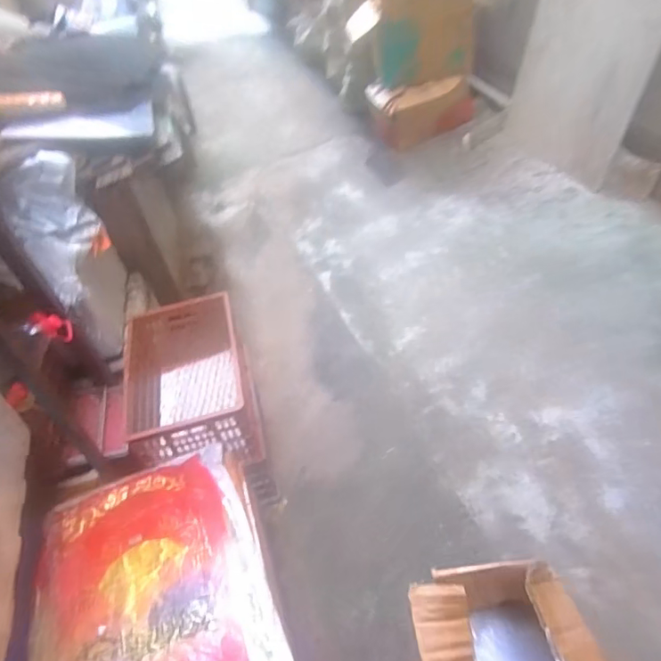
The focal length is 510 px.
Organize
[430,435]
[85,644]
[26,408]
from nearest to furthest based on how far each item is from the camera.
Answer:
[85,644] → [26,408] → [430,435]

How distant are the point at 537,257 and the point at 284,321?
119.6cm

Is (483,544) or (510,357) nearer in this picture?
(483,544)

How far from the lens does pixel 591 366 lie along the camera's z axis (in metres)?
1.889

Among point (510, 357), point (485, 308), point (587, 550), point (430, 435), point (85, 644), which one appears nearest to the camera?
point (85, 644)

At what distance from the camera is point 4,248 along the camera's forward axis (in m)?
1.140

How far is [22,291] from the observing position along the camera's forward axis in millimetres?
1229

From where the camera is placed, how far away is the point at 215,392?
160.4 cm

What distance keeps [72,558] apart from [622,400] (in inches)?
68.34

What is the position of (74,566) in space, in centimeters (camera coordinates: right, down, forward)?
(-55.8, 51.4, 111.4)

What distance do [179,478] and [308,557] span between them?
1.553 feet

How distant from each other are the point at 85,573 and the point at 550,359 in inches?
63.78

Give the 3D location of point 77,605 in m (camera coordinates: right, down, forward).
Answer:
(-0.524, 0.570, 1.061)

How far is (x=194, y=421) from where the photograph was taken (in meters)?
1.291

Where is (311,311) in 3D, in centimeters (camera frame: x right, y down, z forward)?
(-8.2, -8.2, 218.4)

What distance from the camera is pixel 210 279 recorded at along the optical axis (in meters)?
2.493

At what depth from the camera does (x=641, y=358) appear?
6.205 ft

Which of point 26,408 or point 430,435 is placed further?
point 430,435

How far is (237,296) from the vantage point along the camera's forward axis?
90.52 inches

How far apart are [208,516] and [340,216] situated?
1.909 metres

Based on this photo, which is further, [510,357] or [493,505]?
[510,357]

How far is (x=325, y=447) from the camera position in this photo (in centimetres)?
168.3

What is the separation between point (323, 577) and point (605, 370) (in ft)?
4.081
